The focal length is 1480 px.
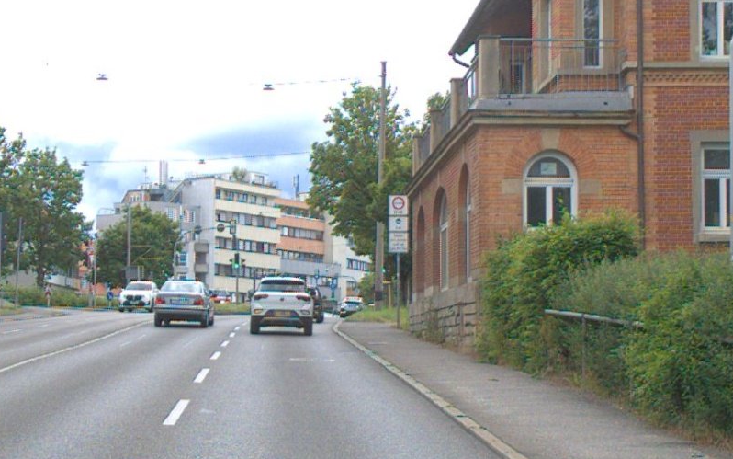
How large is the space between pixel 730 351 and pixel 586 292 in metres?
6.07

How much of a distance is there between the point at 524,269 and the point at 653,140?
6.56 m

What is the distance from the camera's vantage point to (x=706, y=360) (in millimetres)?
14365

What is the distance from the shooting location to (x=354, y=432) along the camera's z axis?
14376mm

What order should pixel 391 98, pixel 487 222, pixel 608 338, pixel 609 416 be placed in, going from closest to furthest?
pixel 609 416, pixel 608 338, pixel 487 222, pixel 391 98

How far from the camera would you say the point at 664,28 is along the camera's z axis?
96.0 feet

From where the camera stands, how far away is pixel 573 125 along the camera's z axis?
28.8m

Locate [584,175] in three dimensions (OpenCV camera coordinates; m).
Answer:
(4.22, -0.99, 28.92)

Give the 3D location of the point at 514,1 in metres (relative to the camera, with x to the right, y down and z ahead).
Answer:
(3.86, -5.66, 38.99)

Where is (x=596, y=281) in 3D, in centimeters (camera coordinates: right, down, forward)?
(299, 66, 1943)

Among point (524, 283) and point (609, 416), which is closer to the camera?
point (609, 416)

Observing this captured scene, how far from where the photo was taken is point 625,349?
17283 mm

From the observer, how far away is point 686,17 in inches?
1153

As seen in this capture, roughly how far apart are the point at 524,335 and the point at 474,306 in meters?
5.11

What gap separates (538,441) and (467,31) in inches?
1069

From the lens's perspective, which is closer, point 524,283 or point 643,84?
point 524,283

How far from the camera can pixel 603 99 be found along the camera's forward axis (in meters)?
29.1

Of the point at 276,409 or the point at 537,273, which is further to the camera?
the point at 537,273

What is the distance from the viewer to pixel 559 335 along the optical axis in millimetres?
21399

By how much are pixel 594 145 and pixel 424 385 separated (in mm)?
9660

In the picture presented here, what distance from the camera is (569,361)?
857 inches

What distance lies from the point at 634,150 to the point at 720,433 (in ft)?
52.3

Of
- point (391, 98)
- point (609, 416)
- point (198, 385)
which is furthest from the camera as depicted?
point (391, 98)
